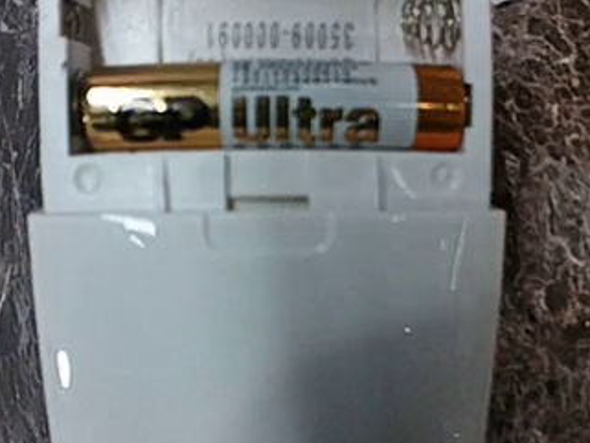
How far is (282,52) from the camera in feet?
0.234

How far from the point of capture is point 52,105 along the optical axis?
2.64 inches

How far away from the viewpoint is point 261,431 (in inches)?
2.84

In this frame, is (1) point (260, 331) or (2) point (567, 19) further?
(2) point (567, 19)

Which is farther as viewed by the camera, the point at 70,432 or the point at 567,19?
the point at 567,19

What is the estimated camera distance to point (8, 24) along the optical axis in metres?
0.304

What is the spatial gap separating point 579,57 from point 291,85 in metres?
0.083

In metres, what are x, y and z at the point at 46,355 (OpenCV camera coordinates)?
(-0.029, 0.016, 0.070)

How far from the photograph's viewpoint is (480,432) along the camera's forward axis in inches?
2.90

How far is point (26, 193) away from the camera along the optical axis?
28.1 cm

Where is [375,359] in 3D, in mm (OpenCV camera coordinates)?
(9, 16, 72)

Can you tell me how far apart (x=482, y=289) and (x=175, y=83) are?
0.042 meters

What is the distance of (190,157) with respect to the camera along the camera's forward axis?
0.068 meters

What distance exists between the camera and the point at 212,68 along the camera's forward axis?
0.069 metres

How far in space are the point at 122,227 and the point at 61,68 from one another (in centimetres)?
1.9

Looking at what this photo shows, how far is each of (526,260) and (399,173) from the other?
7.2 centimetres

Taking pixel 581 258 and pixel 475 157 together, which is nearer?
pixel 475 157

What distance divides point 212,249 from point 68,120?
22mm

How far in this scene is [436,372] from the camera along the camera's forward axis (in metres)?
0.072

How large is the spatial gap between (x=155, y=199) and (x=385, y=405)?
36mm

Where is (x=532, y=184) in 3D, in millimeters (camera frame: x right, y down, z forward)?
(51, -8, 129)
